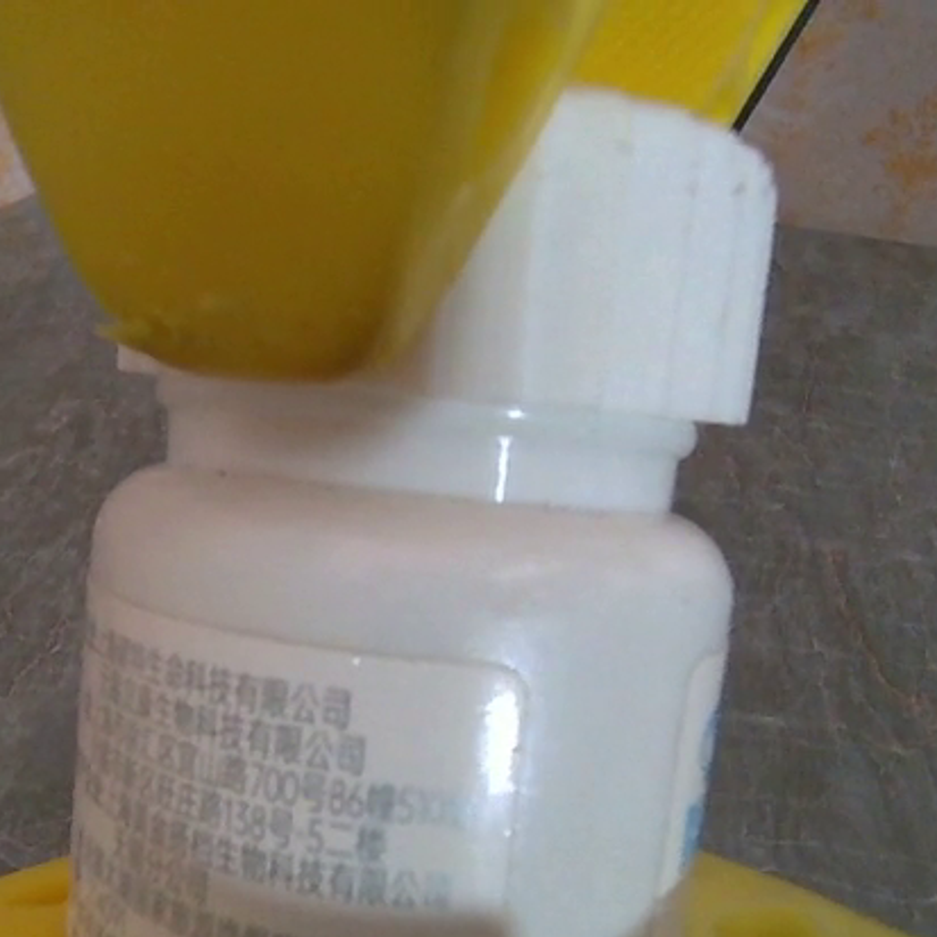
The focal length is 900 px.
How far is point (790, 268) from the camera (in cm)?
45.1
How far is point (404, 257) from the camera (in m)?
0.043
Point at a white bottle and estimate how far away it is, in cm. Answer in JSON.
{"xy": [407, 656], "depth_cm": 4.9}
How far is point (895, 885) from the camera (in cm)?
19.3
